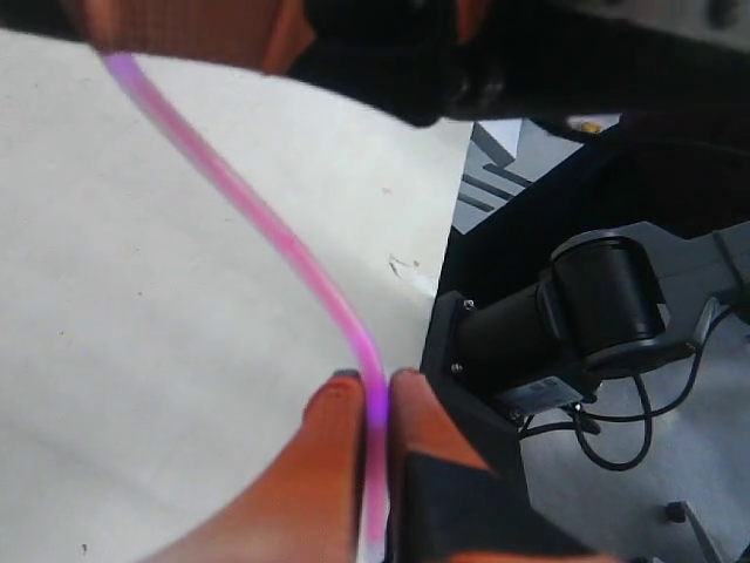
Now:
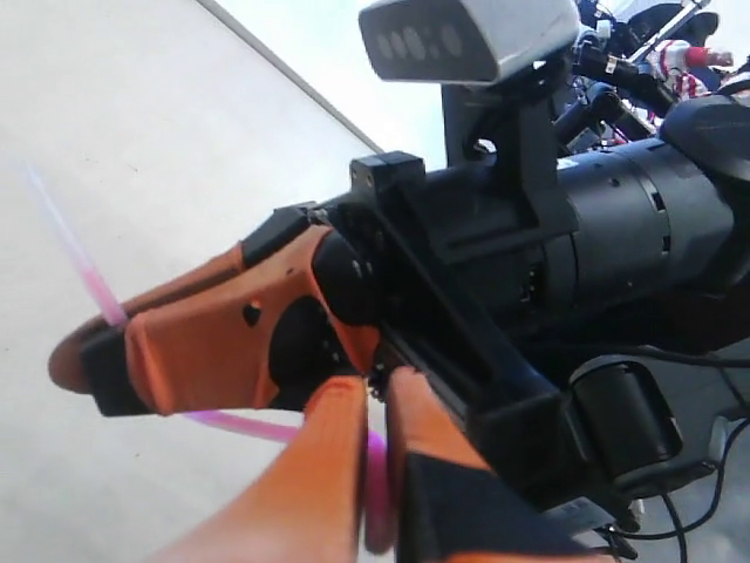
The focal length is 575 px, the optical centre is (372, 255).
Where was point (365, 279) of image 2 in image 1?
moved
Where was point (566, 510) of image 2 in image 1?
[534, 389]
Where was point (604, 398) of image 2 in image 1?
[584, 275]
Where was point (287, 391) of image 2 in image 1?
moved
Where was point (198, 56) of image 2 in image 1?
out of view
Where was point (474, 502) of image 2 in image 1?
on the gripper
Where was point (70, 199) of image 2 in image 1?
out of view
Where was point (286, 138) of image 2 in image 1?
out of view
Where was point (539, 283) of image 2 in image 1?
moved
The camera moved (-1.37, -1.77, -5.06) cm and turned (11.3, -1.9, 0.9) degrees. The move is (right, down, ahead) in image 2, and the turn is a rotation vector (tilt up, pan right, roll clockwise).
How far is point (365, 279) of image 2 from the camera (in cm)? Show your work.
In image 1: it moved, so can't triangulate
Depth by eye ≈ 16.5 cm
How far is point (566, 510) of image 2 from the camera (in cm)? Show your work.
In image 1: (534, 389)
Lens distortion: small
Without the rotation = (534, 389) rotated by (-11.3, 1.9, -0.9) degrees = (570, 515)
Disparity in y = 515 − 510 = 5 px, too small to triangulate
Depth by eye ≈ 47.2 cm
